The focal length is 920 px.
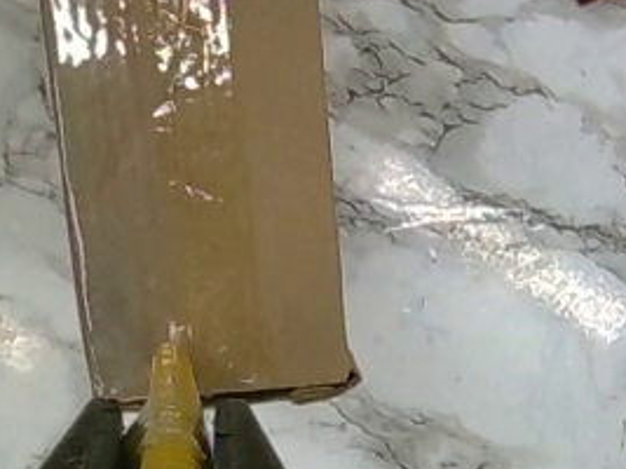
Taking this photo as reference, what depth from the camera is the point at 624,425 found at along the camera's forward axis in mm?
407

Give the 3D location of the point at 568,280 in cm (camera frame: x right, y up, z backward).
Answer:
(10.7, -2.0, -40.2)

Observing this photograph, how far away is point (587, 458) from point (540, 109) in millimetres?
151

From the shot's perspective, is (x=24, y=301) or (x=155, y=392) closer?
(x=155, y=392)

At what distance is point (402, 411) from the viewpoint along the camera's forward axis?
40.0 centimetres

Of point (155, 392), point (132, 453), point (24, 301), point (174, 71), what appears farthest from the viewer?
point (24, 301)

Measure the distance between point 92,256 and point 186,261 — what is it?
0.021 meters

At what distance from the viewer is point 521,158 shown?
1.302ft

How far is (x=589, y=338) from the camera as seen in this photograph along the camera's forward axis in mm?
404

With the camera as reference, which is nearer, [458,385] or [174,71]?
[174,71]

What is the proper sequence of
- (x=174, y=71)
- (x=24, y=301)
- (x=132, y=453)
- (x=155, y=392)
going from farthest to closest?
(x=24, y=301) → (x=174, y=71) → (x=155, y=392) → (x=132, y=453)

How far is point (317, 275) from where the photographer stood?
208mm

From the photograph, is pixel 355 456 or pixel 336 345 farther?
pixel 355 456

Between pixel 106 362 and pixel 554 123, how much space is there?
0.252m

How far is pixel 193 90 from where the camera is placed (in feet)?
0.664

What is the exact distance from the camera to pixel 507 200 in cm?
39.8

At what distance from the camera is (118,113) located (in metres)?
0.201

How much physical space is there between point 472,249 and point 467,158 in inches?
1.51

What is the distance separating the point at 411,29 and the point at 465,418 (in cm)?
16.6

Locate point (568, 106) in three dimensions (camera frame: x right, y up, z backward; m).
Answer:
(0.104, 0.052, -0.397)

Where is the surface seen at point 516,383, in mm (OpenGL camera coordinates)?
(86, -64, -403)

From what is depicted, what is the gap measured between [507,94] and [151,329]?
23.5cm

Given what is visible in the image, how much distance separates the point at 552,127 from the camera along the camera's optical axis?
39.7 cm
